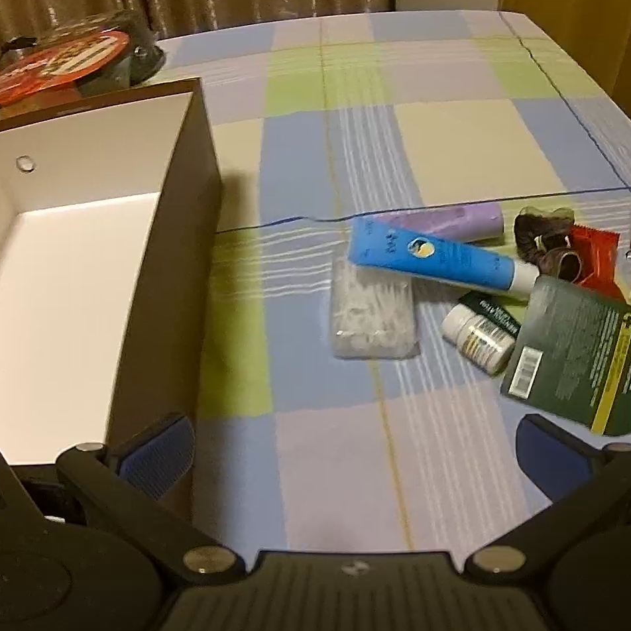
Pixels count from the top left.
What's the camera depth reading for the lilac tube near [466, 223]? -> about 38.0 centimeters
The lilac tube near [466, 223] from the blue squeeze tube near [385, 246], distance? -> about 8.2 centimeters
Before the grasp: does the small white bottle near [477, 337] fit within a 6.7 centimeters grip aperture? -> yes
I'm curious how long the small white bottle near [477, 337] is. -> about 5.1 centimeters
Tell me the distance from the viewpoint to the small white bottle near [477, 337]. -> about 31.3 centimeters
Could you estimate how far the blue squeeze tube near [385, 246] is from the camera? -> about 33.8 centimeters
